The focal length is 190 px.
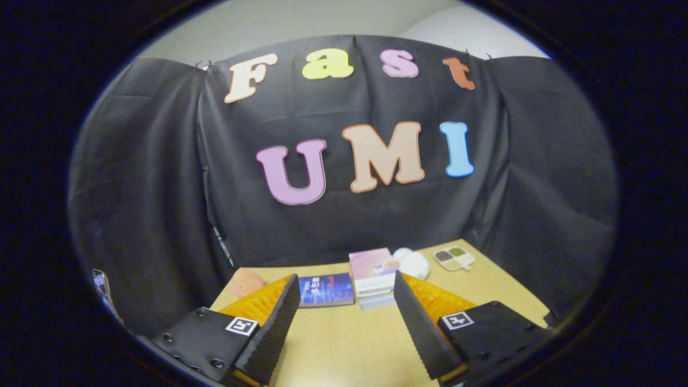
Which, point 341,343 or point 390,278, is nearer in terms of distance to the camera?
point 341,343

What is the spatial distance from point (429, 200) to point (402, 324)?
655 millimetres

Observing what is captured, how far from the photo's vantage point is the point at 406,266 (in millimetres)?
573

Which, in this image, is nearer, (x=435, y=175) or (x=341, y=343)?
(x=341, y=343)

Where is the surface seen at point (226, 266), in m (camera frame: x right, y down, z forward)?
(-0.663, 0.455, 0.830)

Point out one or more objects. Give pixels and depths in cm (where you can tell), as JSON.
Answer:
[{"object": "dark blue book", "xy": [325, 289], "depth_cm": 57.2}, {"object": "small compartment tray", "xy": [453, 257], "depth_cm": 65.2}, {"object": "pale wooden table", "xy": [343, 347]}, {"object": "pink cover", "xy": [373, 271], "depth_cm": 57.7}]

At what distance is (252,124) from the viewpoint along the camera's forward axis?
0.743m

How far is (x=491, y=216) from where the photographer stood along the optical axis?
82.0cm

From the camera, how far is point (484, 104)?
2.442 feet

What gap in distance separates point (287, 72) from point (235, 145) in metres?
0.475

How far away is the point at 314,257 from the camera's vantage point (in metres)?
0.895

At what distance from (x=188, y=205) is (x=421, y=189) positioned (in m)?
1.104

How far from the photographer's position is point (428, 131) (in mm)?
794

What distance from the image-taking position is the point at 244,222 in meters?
0.825

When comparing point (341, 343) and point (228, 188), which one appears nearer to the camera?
point (341, 343)

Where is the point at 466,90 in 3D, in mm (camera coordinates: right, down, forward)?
(686, -697, 747)

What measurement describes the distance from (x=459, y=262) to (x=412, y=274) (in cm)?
24.3

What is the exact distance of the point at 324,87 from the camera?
727mm
